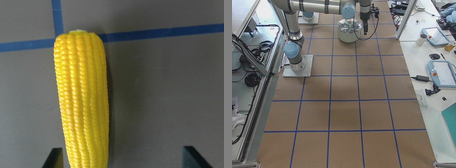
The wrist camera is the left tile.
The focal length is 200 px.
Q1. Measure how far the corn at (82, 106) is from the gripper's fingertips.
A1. Around 5.2 cm

